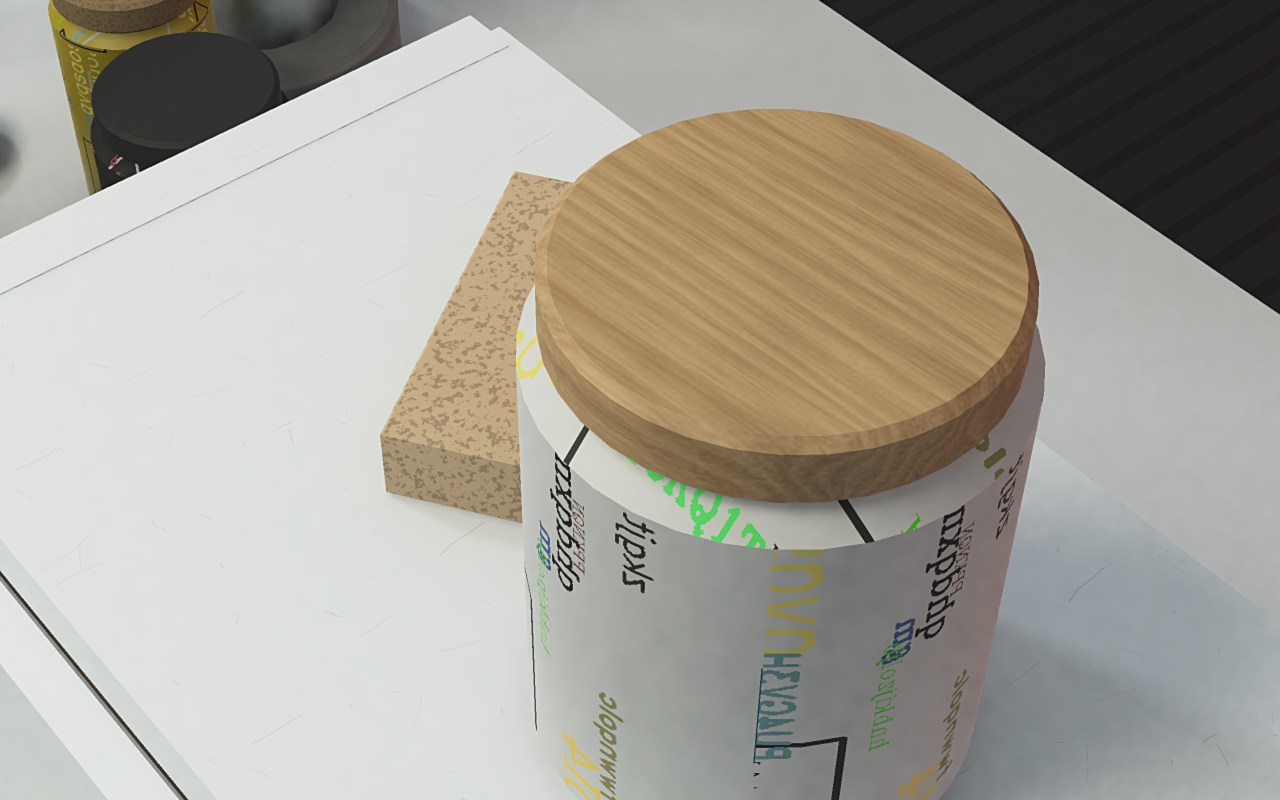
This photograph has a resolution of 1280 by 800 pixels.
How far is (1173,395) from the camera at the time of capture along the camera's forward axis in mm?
966

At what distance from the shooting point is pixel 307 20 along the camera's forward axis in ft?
3.523

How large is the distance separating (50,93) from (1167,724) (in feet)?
2.647

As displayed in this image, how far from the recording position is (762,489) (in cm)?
33.6

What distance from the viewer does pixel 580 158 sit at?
1.839ft

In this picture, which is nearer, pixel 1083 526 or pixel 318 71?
pixel 1083 526

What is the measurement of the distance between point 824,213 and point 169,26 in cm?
63.0

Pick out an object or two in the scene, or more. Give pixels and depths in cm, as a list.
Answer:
- jar (771, 460): 33.1 cm

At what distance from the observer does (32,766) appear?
19.80 inches

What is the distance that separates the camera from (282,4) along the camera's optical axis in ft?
3.475

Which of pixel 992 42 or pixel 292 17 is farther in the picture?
pixel 992 42

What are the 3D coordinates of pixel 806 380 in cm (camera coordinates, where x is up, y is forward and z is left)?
(0.3, 33.8, -2.6)

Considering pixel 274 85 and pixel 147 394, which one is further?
pixel 274 85

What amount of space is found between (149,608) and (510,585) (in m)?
0.076

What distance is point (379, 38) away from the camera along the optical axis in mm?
1085

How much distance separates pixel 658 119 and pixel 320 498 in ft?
2.103

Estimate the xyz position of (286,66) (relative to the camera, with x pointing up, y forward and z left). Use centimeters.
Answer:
(16.2, 106.4, 17.2)

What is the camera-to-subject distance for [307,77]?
1061mm
